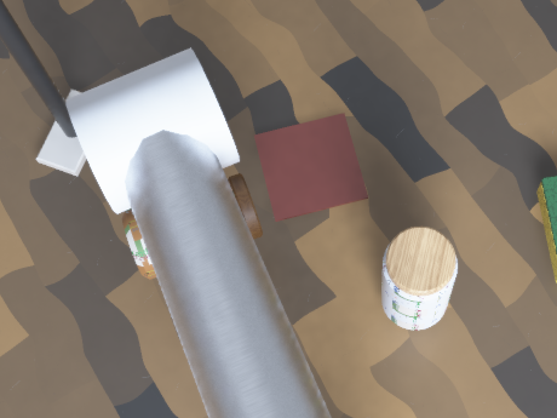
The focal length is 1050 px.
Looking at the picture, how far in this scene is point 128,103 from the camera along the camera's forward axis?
2.522 ft

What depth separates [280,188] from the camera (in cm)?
119.2

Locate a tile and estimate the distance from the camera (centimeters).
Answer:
[310, 167], 119.7 centimeters

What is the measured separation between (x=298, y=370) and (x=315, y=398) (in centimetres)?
2.1

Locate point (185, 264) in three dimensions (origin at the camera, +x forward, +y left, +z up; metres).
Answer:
(0.710, 0.062, -0.037)

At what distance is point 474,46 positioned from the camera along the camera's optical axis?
48.68 inches

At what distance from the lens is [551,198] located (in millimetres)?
1125

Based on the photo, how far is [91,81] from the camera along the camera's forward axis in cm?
126.0

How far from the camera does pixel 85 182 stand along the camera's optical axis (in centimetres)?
121.8

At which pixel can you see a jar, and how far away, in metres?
(418, 278), 0.994 metres

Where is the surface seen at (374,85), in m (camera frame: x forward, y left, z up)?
(1.230, -0.113, 0.145)

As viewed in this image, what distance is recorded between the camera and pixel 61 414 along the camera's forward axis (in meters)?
1.131

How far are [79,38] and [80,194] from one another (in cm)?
20.3

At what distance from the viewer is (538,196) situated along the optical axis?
3.820ft

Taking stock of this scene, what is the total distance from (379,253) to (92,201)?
0.332 metres
